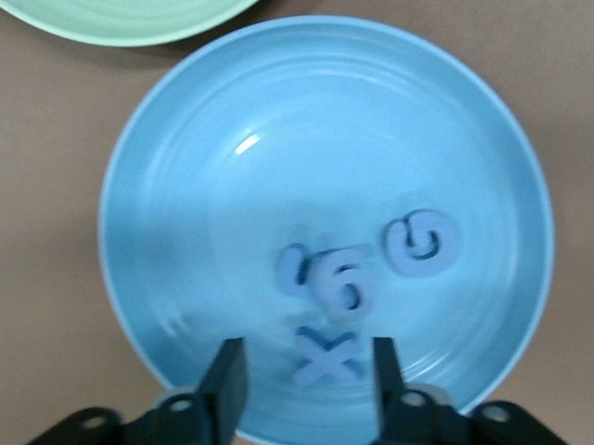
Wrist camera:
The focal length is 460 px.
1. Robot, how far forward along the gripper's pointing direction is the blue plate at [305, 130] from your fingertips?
The blue plate at [305, 130] is 6.6 cm ahead.
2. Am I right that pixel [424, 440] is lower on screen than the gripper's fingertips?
Yes.
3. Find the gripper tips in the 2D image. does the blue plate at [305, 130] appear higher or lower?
The blue plate at [305, 130] is higher in the 2D image.
